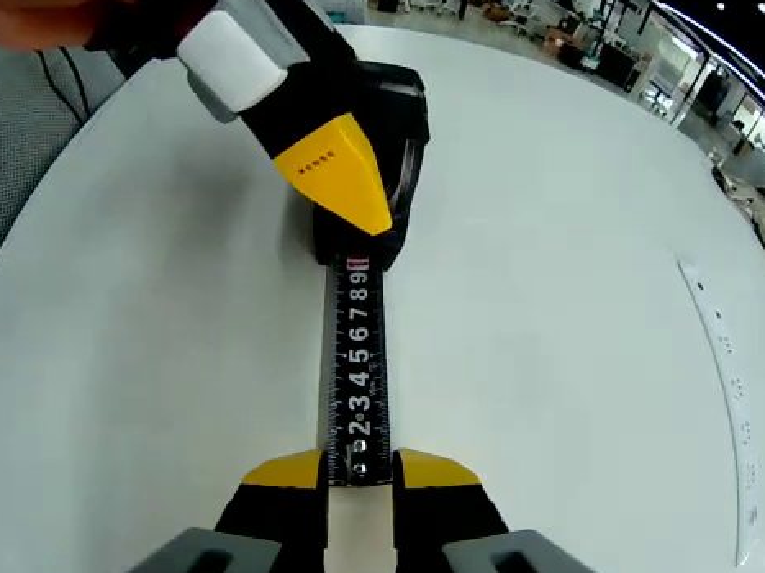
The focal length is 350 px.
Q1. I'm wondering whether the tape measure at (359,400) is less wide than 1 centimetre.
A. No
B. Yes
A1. A

